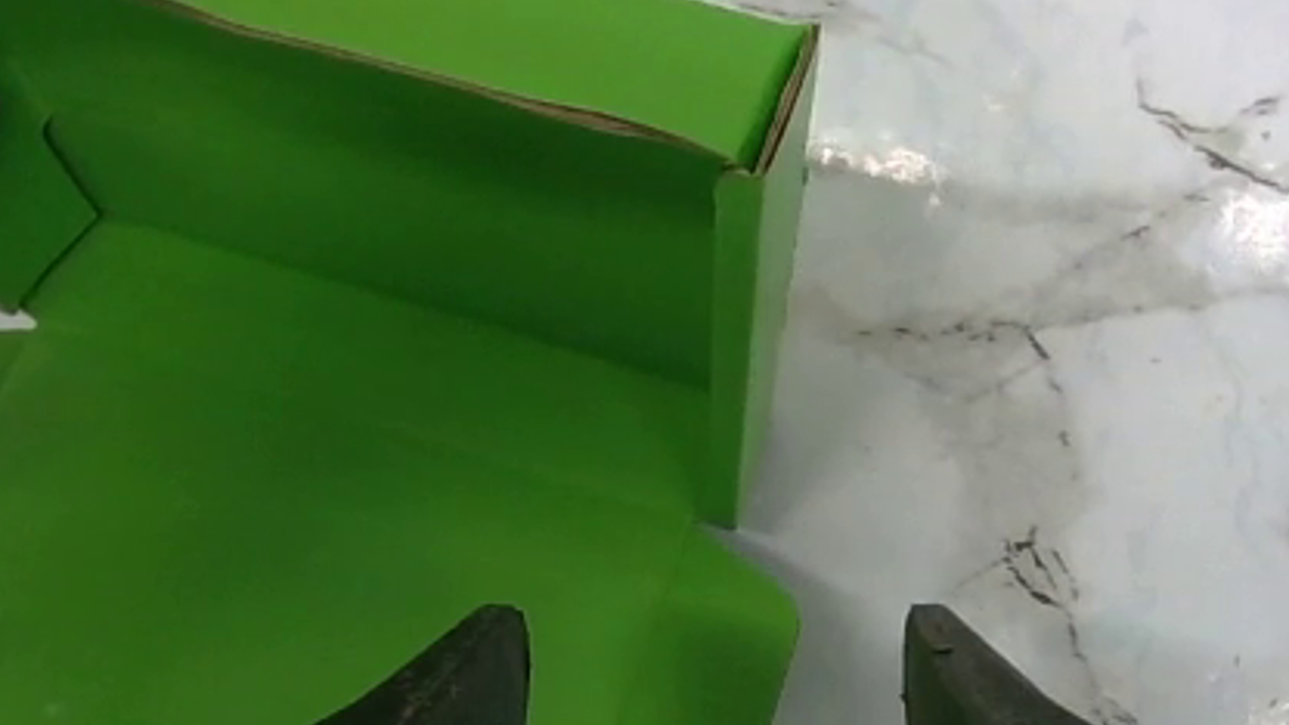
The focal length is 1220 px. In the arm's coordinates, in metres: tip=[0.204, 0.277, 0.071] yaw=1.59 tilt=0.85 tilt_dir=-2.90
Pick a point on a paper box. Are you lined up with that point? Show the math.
Paper box: at (391, 230)
Where the gripper would land, going straight down: (780, 596)
Gap right in the picture ≈ -0.055 m
Gap up in the picture ≈ 0.055 m
Picture right, in the arm's axes = (cos(yaw), sin(yaw)) = (cos(1.59), sin(1.59)) = (-0.019, 1.000)
Picture up, in the arm's axes = (-sin(yaw), cos(yaw)) = (-1.000, -0.019)
Move = gap right × picture right + gap up × picture up = -0.055 × (-0.019, 1.000) + 0.055 × (-1.000, -0.019) = (-0.054, -0.056) m
Target = tip + move = (0.204, 0.277) + (-0.054, -0.056) = (0.150, 0.221) m
Length of the move = √((-0.054)² + (-0.056)²) = 0.078 m
Lined up (within 0.02 m)? 0.078 ≥ 0.02, so no
